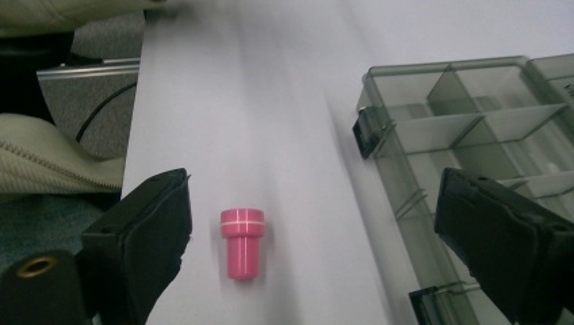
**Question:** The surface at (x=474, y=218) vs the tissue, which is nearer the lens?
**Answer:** No tissue in view

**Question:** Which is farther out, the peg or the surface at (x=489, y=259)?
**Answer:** peg

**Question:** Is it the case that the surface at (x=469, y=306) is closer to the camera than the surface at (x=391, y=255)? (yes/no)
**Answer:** Yes

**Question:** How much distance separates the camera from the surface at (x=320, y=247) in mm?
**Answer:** 183

